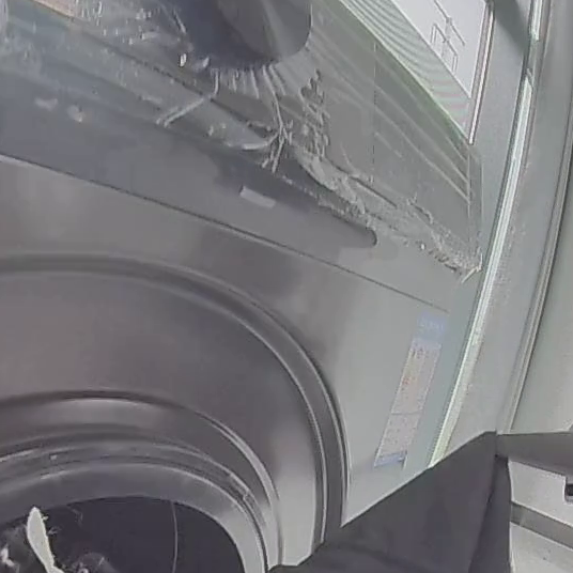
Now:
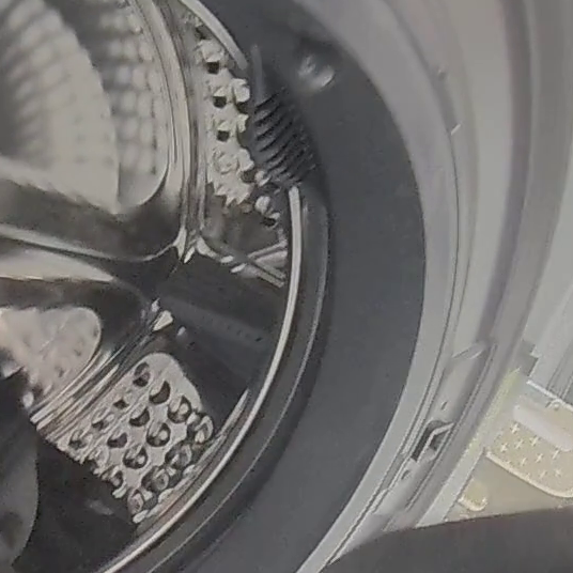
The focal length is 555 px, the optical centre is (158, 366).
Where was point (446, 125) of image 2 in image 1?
[228, 503]
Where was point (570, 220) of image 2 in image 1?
[355, 489]
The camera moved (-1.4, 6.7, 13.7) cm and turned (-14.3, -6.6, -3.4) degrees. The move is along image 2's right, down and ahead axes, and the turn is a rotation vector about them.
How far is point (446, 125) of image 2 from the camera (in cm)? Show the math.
Same point in image 1: (228, 503)
Lens distortion: too large to triangulate
Estimated depth: about 13.2 cm
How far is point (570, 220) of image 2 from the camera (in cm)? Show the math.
Same point in image 1: (355, 489)
Lens distortion: too large to triangulate
Estimated depth: about 20.6 cm
